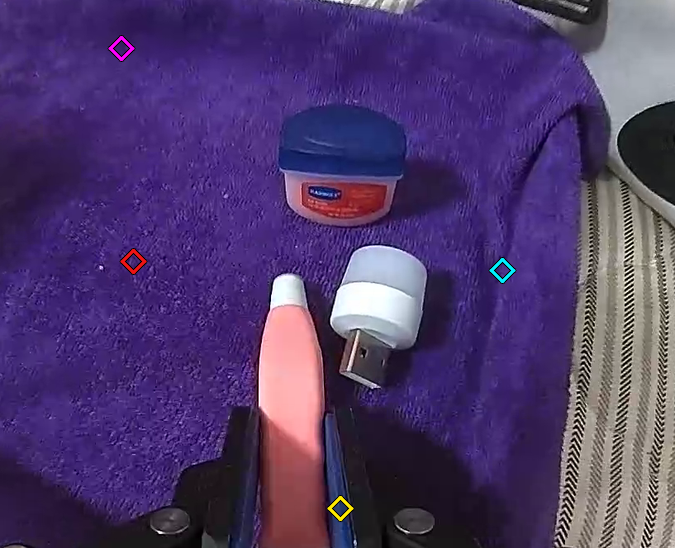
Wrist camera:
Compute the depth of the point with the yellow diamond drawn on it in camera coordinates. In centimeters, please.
8.0 centimeters
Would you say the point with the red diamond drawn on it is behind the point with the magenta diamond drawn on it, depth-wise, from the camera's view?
No
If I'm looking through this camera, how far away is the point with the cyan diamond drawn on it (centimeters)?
14.9 centimeters
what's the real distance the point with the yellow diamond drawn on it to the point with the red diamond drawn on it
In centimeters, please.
10.8 centimeters
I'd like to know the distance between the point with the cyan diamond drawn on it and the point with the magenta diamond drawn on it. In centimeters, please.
18.4 centimeters
